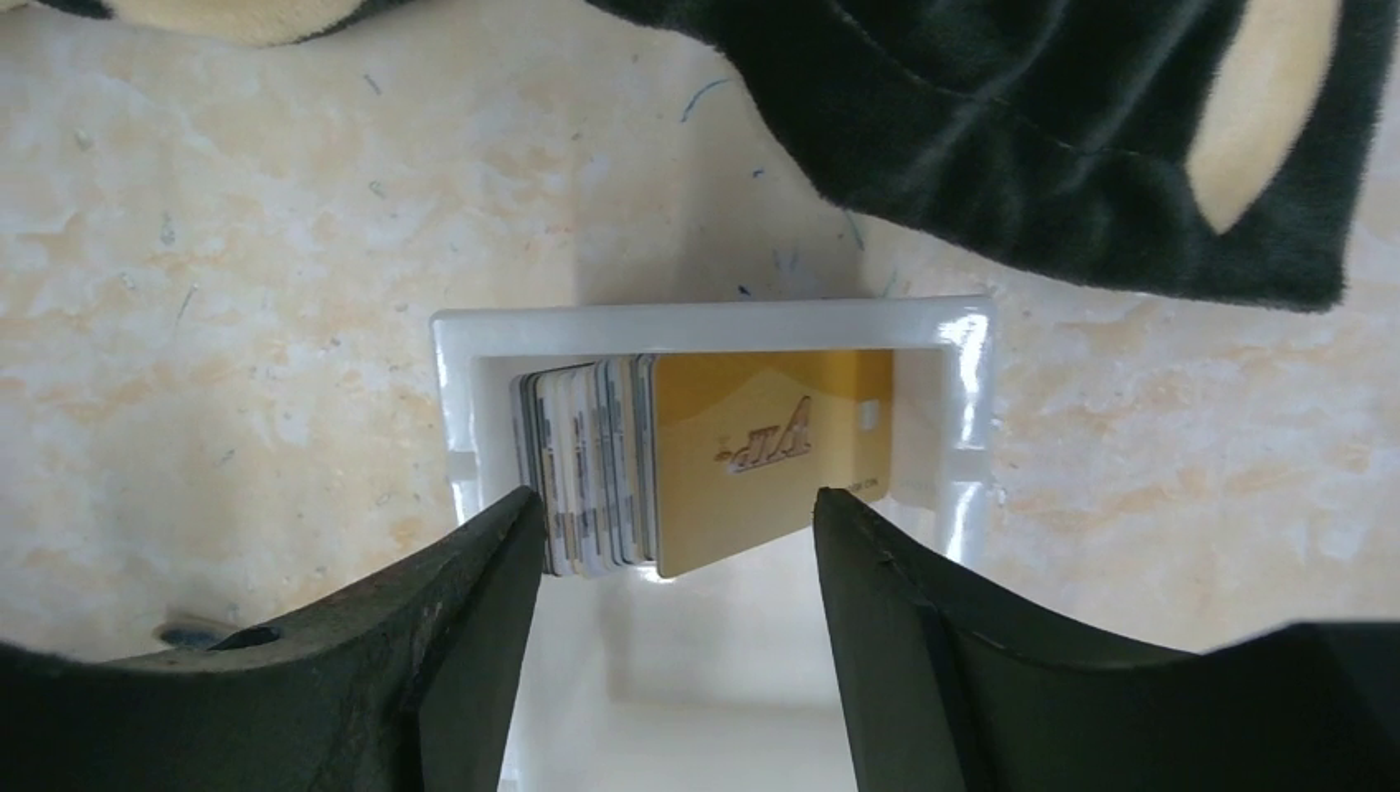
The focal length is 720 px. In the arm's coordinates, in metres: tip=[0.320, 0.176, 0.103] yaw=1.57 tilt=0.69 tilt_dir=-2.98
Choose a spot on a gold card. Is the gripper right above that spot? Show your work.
Gold card: pixel (775, 421)
Going straight down, the gripper lands at: (694, 471)
Offset right in the picture ≈ 0.018 m
Offset up in the picture ≈ 0.009 m
Picture right, in the arm's axes = (cos(yaw), sin(yaw)) = (cos(1.57), sin(1.57)) = (0.001, 1.000)
Picture up, in the arm's axes = (-sin(yaw), cos(yaw)) = (-1.000, 0.001)
Move = offset right * picture right + offset up * picture up = 0.018 * (0.001, 1.000) + 0.009 * (-1.000, 0.001) = (-0.009, 0.018) m
New position = tip + move = (0.320, 0.176) + (-0.009, 0.018) = (0.311, 0.194) m
Length of the move = sqrt((-0.009)^2 + 0.018^2) = 0.02012 m
Lined up (within 0.02 m)? 0.02012 >= 0.02, so no
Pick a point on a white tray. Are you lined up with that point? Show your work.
White tray: pixel (677, 677)
Going straight down, the gripper lands at: (694, 471)
Offset right in the picture ≈ -0.015 m
Offset up in the picture ≈ -0.100 m
Picture right, in the arm's axes = (cos(yaw), sin(yaw)) = (cos(1.57), sin(1.57)) = (0.001, 1.000)
Picture up, in the arm's axes = (-sin(yaw), cos(yaw)) = (-1.000, 0.001)
Move = offset right * picture right + offset up * picture up = -0.015 * (0.001, 1.000) + (-0.100) * (-1.000, 0.001) = (0.100, -0.015) m
New position = tip + move = (0.320, 0.176) + (0.100, -0.015) = (0.420, 0.161) m
Length of the move = sqrt(0.100^2 + (-0.015)^2) = 0.101 m
Lined up (within 0.02 m)? 0.101 >= 0.02, so no
